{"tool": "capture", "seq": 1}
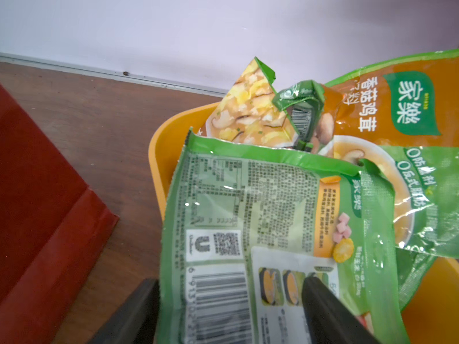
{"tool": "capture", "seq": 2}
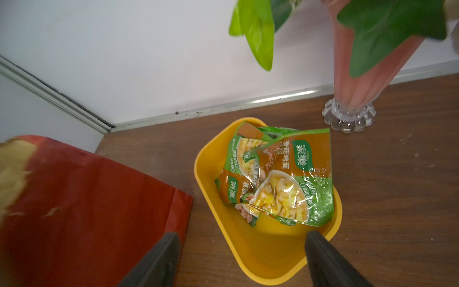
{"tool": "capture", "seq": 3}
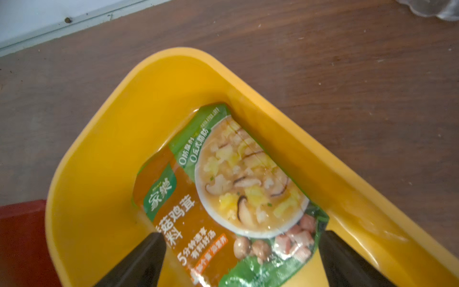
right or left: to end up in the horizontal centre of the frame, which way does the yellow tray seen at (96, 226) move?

right

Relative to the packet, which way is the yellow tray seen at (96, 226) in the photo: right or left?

left

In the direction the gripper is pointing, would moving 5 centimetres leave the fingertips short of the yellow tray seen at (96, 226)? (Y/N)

N

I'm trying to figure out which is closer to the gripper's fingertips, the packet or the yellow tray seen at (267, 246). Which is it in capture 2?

the packet

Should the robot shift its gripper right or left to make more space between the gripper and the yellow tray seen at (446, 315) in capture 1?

left

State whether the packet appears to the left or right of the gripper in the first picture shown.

right

